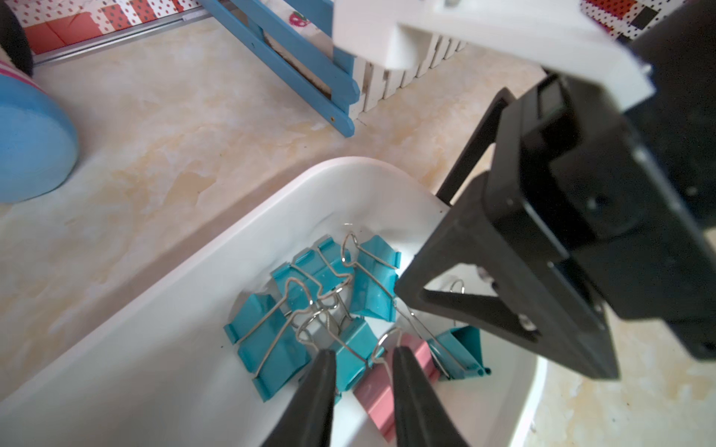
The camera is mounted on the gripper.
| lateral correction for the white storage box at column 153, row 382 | Left |
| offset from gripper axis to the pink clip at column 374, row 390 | Right: 7 mm, down: 60 mm |
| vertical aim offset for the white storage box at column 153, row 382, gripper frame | Down: 52 mm |
